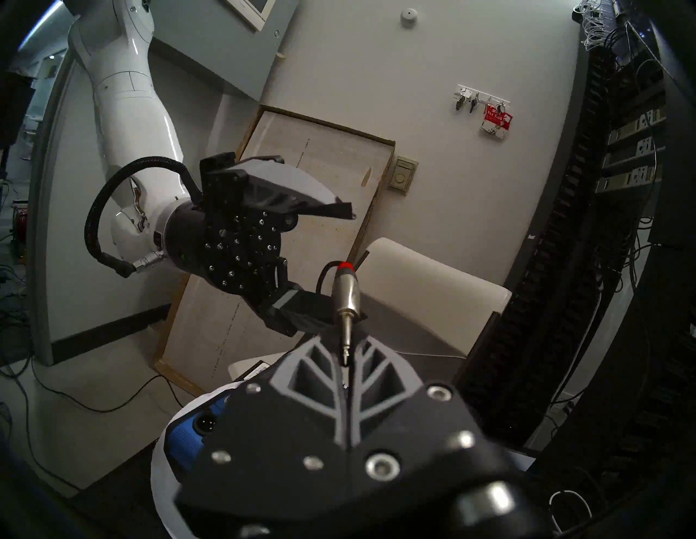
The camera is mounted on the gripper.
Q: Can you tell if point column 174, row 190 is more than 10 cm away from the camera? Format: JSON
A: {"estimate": true}
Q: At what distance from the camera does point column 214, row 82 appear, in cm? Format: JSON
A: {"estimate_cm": 95.5}
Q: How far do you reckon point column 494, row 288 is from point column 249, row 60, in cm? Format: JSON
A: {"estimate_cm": 120.4}
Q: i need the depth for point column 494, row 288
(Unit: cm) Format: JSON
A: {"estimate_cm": 70.6}
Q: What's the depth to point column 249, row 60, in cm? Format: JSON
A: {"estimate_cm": 94.1}
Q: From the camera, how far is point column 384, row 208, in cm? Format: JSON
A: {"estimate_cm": 109.1}
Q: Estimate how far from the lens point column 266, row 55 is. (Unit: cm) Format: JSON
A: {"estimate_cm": 100.6}
